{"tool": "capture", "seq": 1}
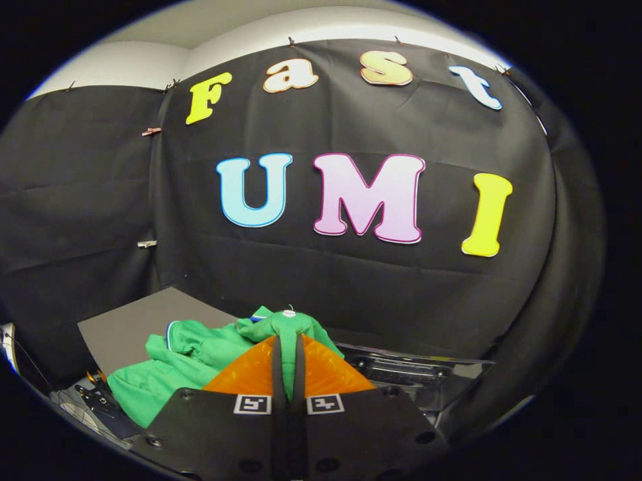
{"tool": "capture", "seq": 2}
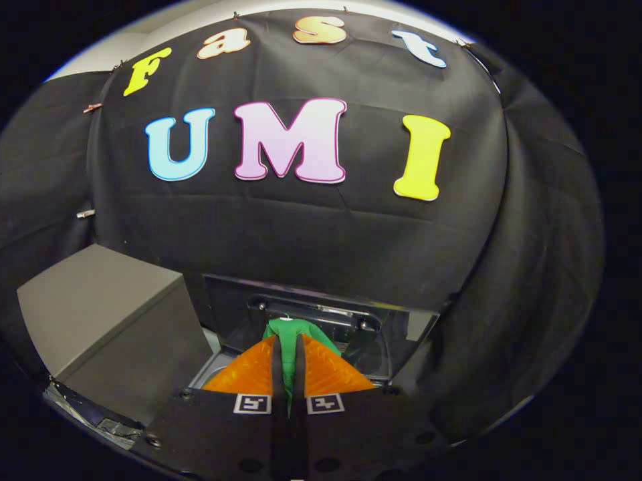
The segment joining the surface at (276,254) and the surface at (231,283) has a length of 17.9 in.
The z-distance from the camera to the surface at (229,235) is 29.8 in.
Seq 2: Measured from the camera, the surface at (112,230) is 29.3 in away.
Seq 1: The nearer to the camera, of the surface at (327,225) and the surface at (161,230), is the surface at (327,225).
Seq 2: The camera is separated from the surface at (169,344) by 11.0 in.
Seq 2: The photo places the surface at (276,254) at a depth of 30.6 in.
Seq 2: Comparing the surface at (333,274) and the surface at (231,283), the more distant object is the surface at (333,274).
